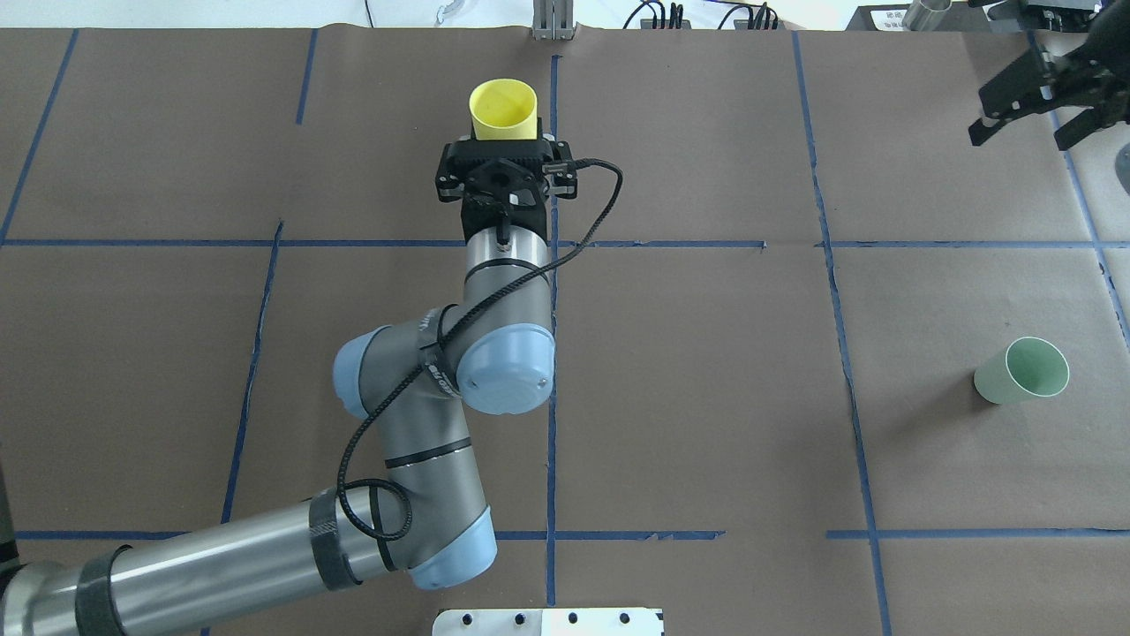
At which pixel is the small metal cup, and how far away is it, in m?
(922, 15), 1.074 m
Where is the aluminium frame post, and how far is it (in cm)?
(553, 19), 99.3 cm
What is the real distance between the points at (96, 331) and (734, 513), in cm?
88.8
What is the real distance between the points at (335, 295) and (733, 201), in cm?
59.4
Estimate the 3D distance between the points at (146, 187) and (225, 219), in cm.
14.4
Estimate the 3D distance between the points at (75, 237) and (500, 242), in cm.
75.8
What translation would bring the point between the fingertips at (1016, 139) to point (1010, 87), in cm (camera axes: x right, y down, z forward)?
-6.2, -2.0, -7.9
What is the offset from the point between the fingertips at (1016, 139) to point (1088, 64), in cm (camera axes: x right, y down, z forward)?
-2.1, -2.8, -10.6
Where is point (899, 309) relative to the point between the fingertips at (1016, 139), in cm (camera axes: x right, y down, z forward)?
3.6, 15.8, 27.6
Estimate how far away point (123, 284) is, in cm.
86.2
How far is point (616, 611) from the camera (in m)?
0.712
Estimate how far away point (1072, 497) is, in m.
0.784
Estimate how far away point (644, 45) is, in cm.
102.8
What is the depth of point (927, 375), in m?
0.830
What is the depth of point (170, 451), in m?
0.788
